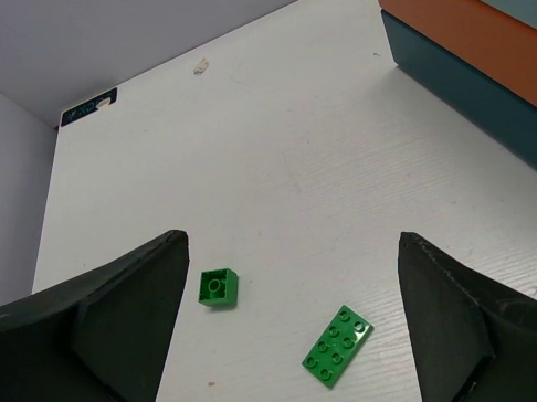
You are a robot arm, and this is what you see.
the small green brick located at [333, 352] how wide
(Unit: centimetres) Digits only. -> 3.2
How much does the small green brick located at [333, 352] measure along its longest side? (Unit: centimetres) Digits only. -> 6.3
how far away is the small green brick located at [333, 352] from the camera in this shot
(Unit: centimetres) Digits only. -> 36.8
